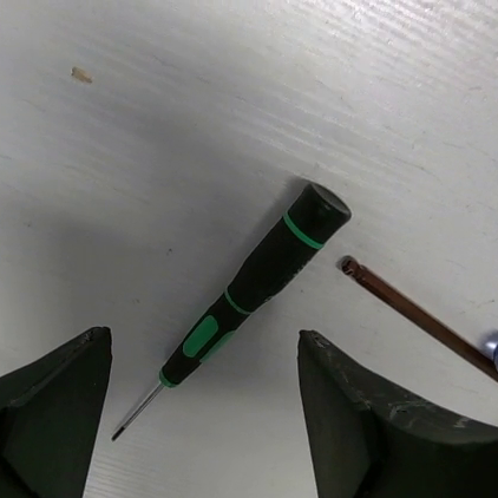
Question: Picture the camera frozen in place: which way must the long brown hex key at (386, 295) move to reach the horizontal centre of the image?
Answer: Left.

Question: gripper needs to avoid the green-handled screwdriver at (318, 213) — move left or right?
Answer: Left.

Question: To drag the green-handled screwdriver at (318, 213) across to the long brown hex key at (386, 295), does it go up or down in the image?
Answer: Down.

